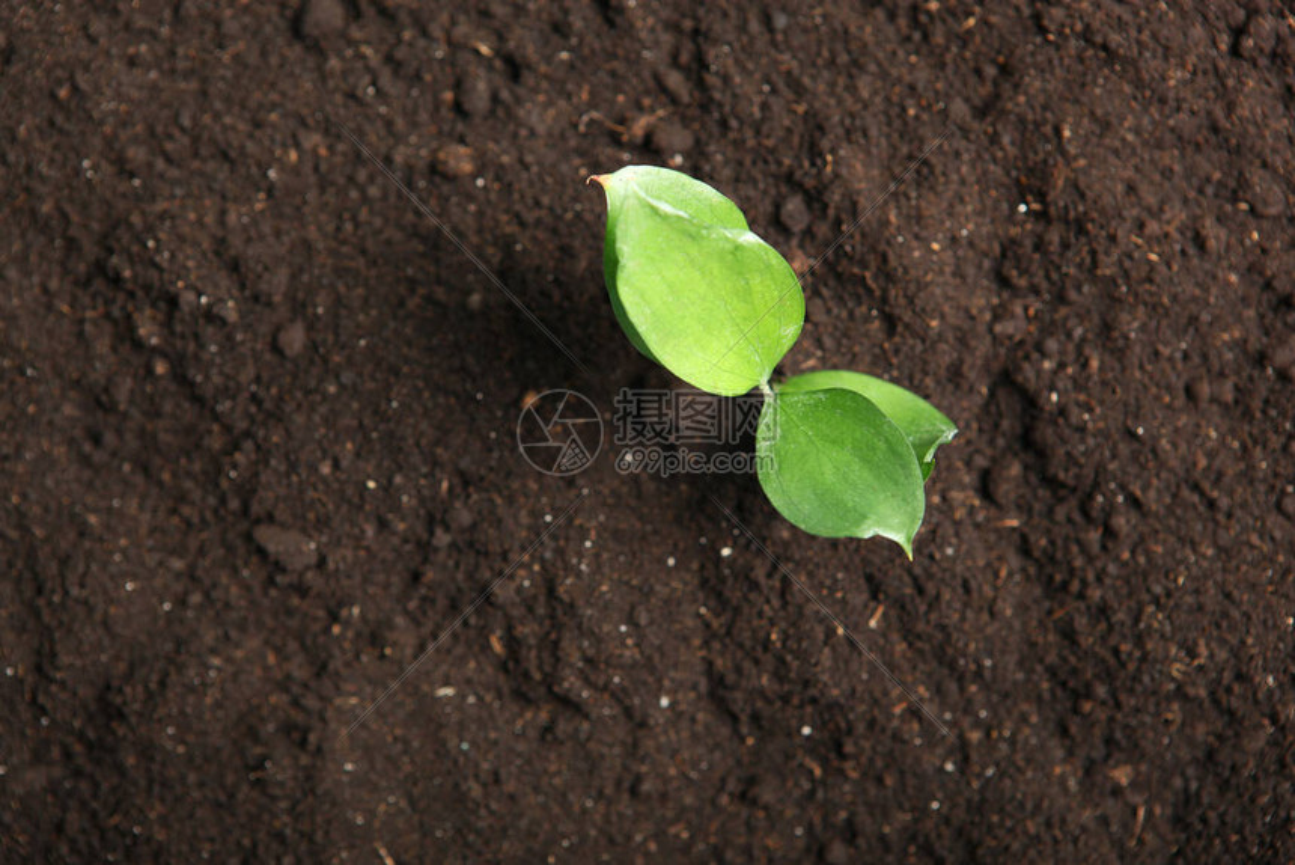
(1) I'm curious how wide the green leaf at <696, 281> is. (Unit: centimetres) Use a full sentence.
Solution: The green leaf at <696, 281> has a width of 2.5 cm.
